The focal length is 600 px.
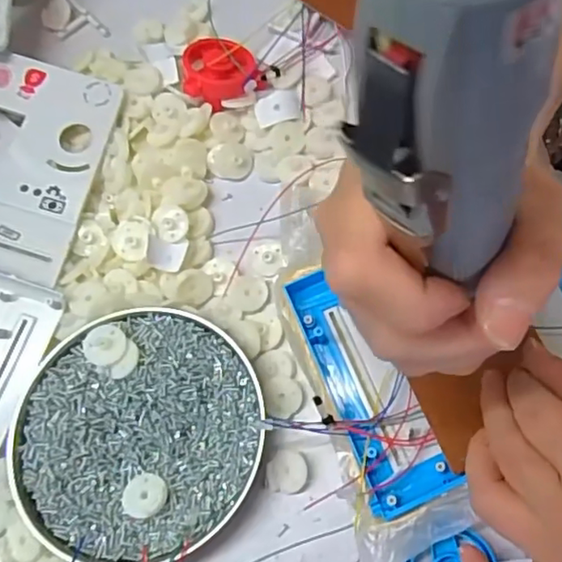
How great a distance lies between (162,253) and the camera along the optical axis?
38.0 cm

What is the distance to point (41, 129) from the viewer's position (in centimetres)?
41.7

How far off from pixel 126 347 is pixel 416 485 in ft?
0.580

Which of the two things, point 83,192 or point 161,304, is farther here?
point 83,192

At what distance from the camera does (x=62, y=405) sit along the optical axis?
35.2 centimetres

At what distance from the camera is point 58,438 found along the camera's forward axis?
34.6 centimetres

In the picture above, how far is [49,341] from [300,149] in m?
0.193

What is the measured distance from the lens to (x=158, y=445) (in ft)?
1.131

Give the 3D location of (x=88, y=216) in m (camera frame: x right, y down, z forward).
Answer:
(-0.118, -0.041, 0.402)

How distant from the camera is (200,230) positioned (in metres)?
0.392

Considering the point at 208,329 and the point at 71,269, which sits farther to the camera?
the point at 71,269

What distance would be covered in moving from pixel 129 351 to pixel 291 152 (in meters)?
0.163

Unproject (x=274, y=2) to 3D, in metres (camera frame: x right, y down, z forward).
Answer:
(-0.001, -0.213, 0.467)

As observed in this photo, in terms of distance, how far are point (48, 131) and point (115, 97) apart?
0.157 ft

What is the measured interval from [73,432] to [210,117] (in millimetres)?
215

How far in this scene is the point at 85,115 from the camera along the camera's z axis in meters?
0.416

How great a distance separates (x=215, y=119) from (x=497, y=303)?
0.964 feet

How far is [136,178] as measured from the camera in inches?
15.82

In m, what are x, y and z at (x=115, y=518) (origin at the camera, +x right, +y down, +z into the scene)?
(-0.085, 0.127, 0.333)

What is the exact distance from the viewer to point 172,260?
379 mm
